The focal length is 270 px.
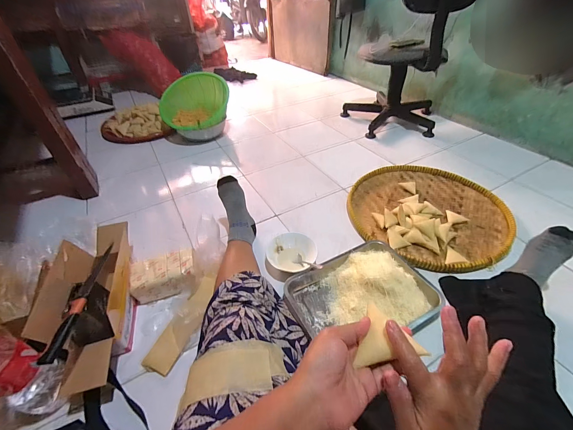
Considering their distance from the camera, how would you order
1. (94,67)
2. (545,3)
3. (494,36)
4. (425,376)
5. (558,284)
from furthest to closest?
(94,67) → (494,36) → (545,3) → (558,284) → (425,376)

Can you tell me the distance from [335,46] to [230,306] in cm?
211.3

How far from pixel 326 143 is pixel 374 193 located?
1.539 ft

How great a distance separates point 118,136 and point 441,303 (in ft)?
5.168

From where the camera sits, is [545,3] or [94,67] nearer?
[545,3]

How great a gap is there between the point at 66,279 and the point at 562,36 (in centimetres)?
182.6

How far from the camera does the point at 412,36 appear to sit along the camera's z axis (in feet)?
4.978

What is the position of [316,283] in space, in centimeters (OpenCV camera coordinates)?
(8.3, 19.1, 75.4)

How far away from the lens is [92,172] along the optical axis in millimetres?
1097

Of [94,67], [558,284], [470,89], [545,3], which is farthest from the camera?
[94,67]

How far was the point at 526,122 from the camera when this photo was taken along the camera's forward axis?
1238 millimetres

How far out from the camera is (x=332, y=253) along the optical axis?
844mm

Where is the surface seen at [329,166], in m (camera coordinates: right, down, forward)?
(0.193, -0.220, 1.221)

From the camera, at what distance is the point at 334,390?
0.254 m

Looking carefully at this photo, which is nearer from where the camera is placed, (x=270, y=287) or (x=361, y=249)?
(x=270, y=287)

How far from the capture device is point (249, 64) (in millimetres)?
2402

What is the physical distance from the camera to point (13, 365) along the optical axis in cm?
45.1

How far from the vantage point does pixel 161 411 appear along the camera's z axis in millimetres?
561

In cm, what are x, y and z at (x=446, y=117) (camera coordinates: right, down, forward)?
(92.3, -55.9, 155.3)

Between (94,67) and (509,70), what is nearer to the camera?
(509,70)

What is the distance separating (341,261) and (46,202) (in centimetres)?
103.1

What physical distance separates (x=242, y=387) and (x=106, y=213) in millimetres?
928

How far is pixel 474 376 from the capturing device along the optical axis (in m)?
0.262
